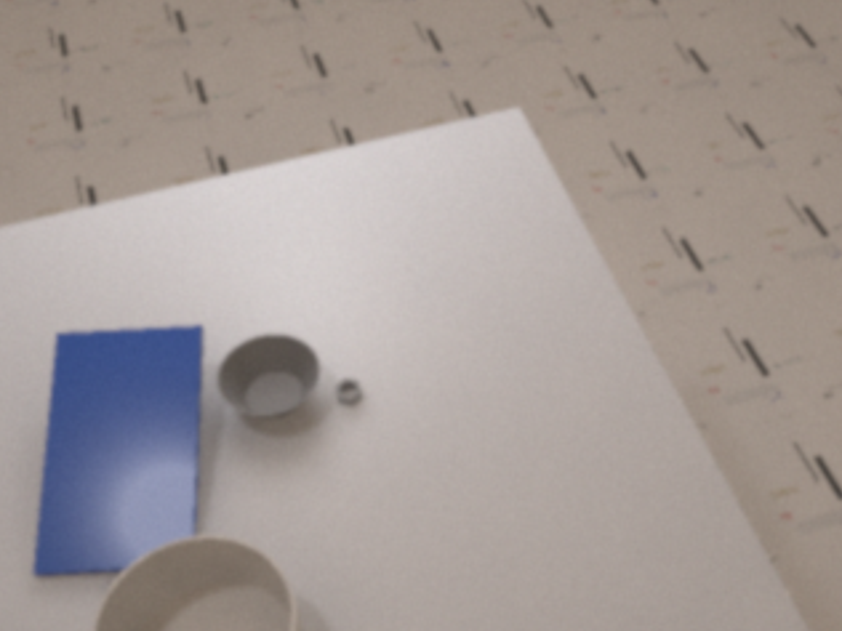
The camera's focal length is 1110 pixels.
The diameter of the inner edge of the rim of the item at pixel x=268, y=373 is 0.103 m.
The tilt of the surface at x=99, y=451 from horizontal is 14°.
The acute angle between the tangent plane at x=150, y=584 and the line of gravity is 2°.
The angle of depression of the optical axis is 49°.
